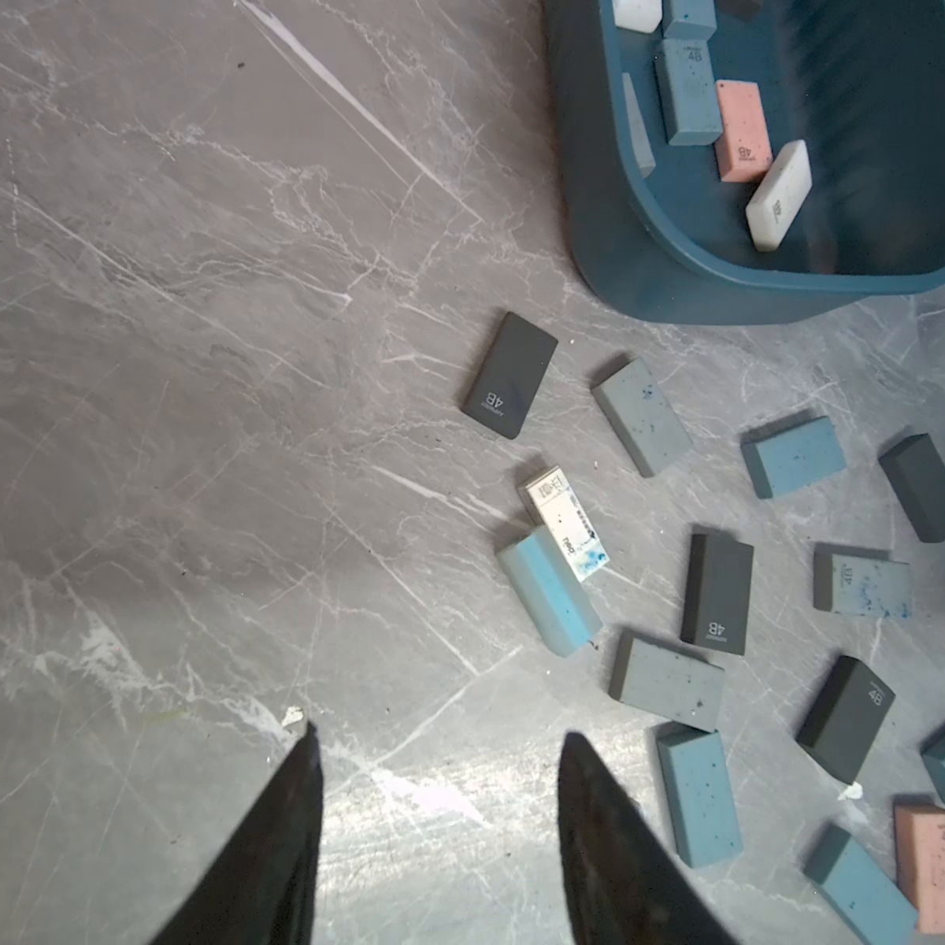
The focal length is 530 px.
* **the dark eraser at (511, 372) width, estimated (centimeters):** 2.5
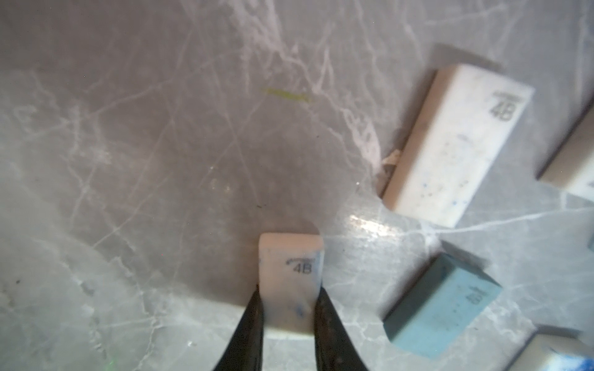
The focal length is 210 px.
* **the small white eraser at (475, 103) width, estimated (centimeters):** 2.6
